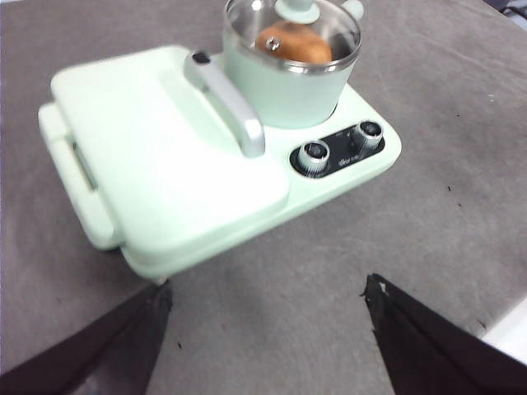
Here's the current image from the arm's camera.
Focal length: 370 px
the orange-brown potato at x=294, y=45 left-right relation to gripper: Right.
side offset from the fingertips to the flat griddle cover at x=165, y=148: 10.2 centimeters left.
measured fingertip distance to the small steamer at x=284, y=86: 30.9 centimeters.
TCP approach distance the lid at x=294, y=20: 35.5 centimeters.
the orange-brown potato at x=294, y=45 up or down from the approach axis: Up.
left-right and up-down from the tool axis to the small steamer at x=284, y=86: 1.5 centimeters right, then 4.3 centimeters up.
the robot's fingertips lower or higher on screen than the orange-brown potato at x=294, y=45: Lower.
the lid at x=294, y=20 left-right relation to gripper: Right.
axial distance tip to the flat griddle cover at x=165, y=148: 25.4 centimeters.
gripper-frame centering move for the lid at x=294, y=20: 2.6 centimeters right, then 11.0 centimeters up.
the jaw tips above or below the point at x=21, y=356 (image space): Above.
